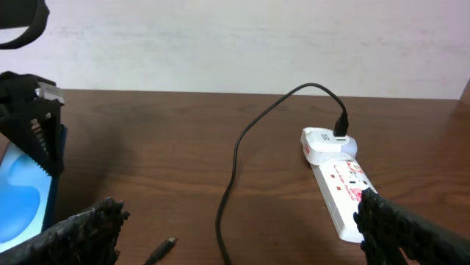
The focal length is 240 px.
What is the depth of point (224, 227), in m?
0.28
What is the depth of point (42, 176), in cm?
24.5
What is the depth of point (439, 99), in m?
0.59
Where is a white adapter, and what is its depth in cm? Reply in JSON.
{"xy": [330, 151], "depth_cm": 32.6}
